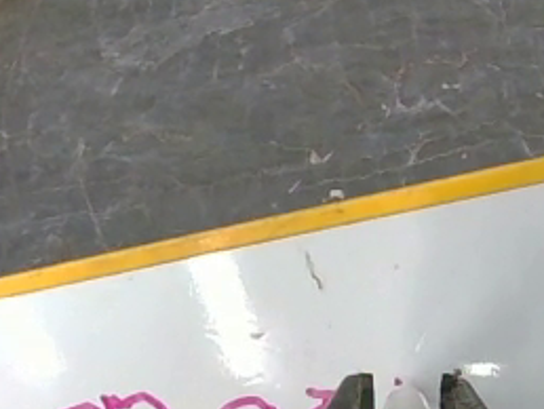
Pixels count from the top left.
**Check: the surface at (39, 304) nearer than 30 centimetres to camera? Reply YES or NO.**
YES.

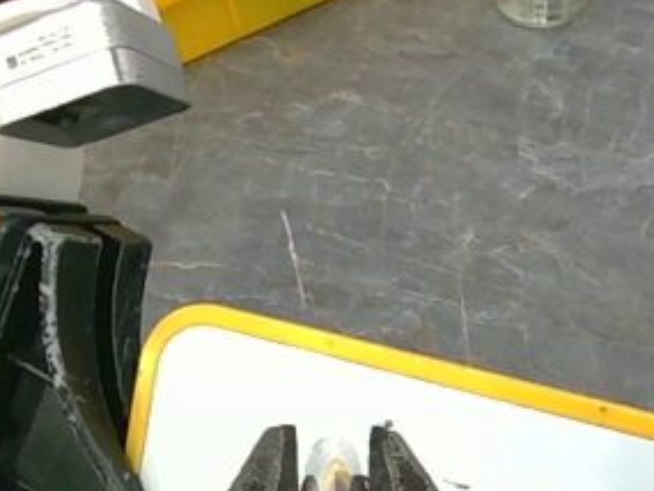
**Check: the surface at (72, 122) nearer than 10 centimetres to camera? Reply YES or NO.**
NO.

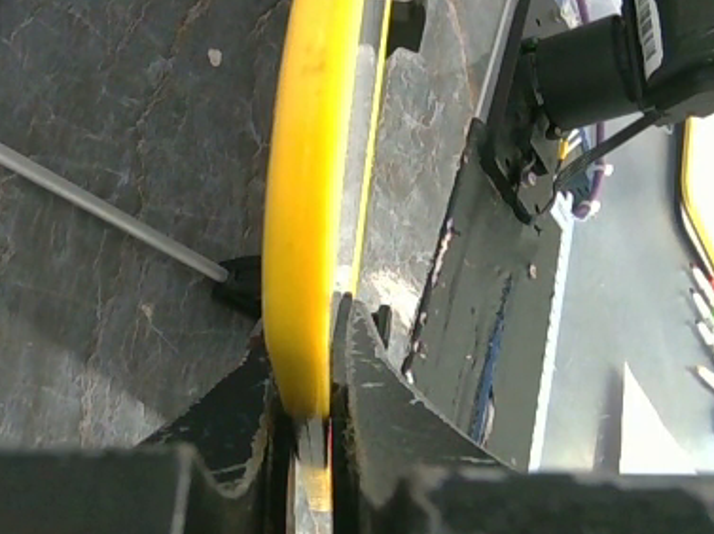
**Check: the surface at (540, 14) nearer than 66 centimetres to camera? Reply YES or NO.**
YES.

